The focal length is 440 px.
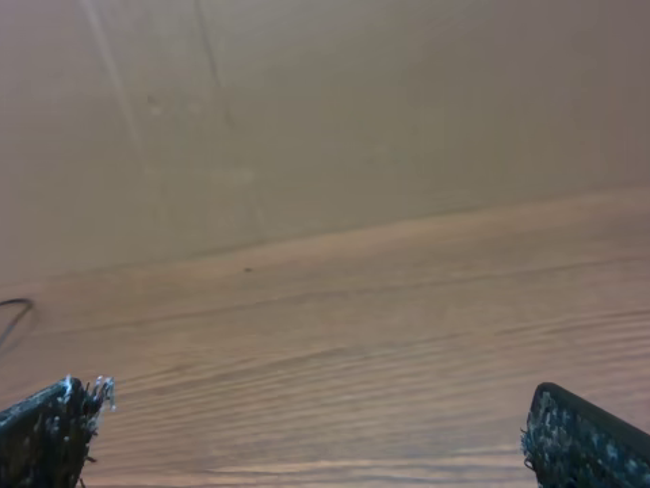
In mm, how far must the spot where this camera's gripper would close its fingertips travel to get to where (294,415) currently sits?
281

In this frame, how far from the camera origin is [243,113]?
0.583 m

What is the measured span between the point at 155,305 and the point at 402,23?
0.466 meters

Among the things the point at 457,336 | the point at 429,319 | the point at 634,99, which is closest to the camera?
the point at 457,336

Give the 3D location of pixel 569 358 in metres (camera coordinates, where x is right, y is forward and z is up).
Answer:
(0.193, 0.348, -0.090)

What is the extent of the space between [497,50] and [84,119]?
1.806 feet

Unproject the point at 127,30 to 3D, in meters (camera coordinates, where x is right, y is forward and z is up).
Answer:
(-0.250, 0.548, 0.271)

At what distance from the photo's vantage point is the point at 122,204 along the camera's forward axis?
0.652 metres

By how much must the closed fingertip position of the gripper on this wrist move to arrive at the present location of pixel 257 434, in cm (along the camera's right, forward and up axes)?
(-5.1, 25.0, -11.6)

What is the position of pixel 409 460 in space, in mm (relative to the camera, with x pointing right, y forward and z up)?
(58, 299, -147)

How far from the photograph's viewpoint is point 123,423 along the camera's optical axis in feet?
1.262

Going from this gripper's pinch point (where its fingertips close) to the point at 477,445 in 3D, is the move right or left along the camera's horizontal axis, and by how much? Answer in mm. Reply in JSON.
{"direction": "right", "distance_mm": 105}

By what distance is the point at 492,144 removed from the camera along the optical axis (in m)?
0.577

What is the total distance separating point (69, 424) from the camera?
8.4cm

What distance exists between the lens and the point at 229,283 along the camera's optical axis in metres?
0.573

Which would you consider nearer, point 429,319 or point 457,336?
point 457,336

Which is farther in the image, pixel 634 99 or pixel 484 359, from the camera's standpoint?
pixel 634 99

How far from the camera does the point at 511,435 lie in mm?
300

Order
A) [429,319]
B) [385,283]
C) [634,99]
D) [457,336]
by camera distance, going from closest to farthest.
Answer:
[457,336], [429,319], [385,283], [634,99]

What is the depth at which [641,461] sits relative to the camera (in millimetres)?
66

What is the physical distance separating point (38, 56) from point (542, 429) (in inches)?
27.53

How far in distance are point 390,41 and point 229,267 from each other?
0.361 metres

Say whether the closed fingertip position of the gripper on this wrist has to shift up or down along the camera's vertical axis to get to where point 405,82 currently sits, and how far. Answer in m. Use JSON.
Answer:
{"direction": "up", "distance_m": 0.238}

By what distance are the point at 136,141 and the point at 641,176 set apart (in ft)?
2.243

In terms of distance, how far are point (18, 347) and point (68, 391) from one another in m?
0.577

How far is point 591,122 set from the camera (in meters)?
0.555
